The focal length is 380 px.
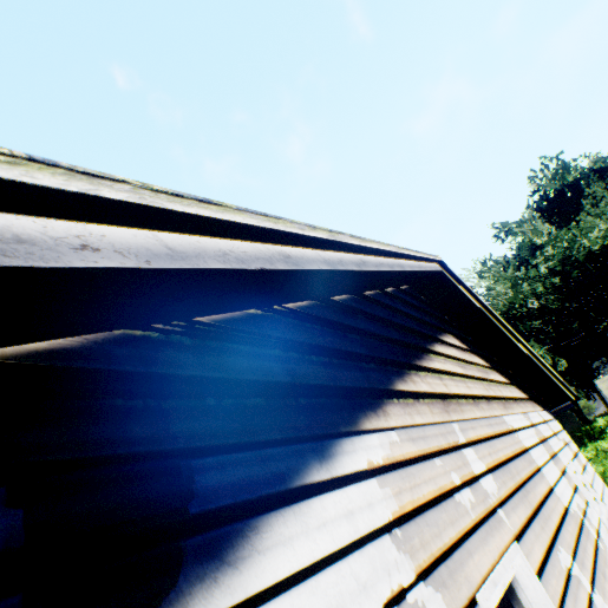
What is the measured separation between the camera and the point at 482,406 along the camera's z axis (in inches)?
179

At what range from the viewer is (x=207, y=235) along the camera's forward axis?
1.20 metres

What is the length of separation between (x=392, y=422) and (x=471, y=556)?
2.81 ft

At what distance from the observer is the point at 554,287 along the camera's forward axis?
180 ft

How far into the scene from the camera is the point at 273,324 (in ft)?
7.31

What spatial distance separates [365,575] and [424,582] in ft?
1.47

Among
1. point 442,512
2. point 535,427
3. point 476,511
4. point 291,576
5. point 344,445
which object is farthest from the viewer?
point 535,427

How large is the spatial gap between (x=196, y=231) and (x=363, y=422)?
162 cm

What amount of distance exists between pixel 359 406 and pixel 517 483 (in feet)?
8.09

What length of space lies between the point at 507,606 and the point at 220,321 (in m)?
10.3

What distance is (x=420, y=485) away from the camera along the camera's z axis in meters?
2.31

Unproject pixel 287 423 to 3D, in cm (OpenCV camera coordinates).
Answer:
(-8, 56, 177)

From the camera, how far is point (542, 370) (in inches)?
310

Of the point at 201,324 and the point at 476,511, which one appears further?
the point at 476,511

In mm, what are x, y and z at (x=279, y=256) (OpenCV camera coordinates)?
(-102, -192, 1540)

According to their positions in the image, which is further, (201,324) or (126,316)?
(201,324)

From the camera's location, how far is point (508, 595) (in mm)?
8278

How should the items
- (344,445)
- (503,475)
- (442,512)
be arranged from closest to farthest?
(344,445) → (442,512) → (503,475)

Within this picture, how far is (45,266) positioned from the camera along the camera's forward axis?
2.33 feet

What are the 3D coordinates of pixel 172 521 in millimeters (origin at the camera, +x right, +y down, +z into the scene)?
(-390, 646, 1114)

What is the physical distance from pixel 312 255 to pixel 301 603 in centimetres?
137

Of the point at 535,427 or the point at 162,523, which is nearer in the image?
the point at 162,523

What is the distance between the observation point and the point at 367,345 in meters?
3.10
